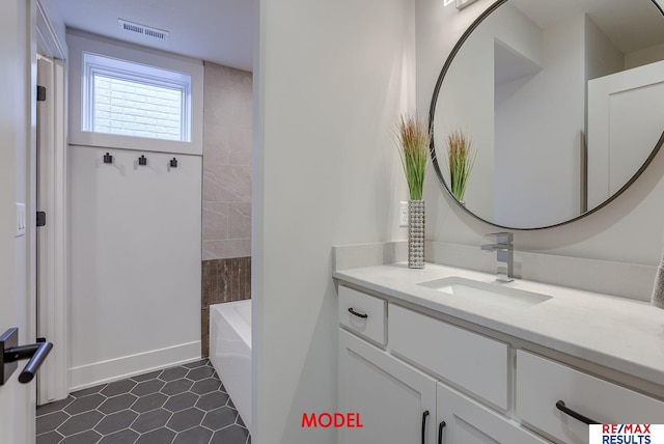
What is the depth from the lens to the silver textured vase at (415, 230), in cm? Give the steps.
Opposite edges: (416, 200), (416, 268)
Real size across the view ~ 31.8 cm
Size in pixels = 268 - 200 = 68 px
Focal length ~ 310 px
Distance = focal length * real size / size in pixels = 310 * 31.8 / 68 = 145.0 cm
